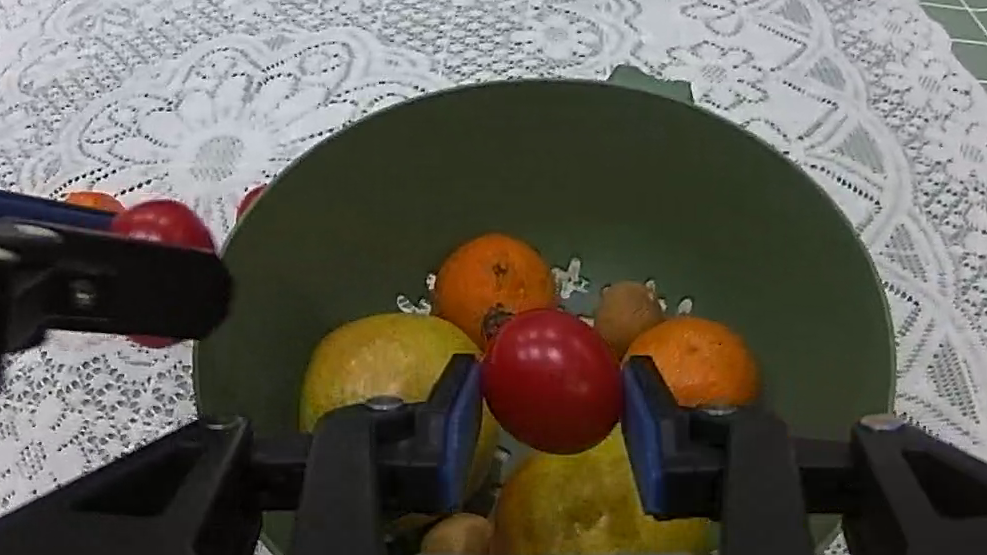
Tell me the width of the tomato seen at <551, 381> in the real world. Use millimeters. About 29 mm, judging by the image.
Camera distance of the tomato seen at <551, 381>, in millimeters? 138 mm.
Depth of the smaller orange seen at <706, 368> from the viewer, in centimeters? Around 24 cm.
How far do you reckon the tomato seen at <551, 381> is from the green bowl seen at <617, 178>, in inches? approx 6 in
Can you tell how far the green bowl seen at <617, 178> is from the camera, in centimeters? It's about 28 cm away.
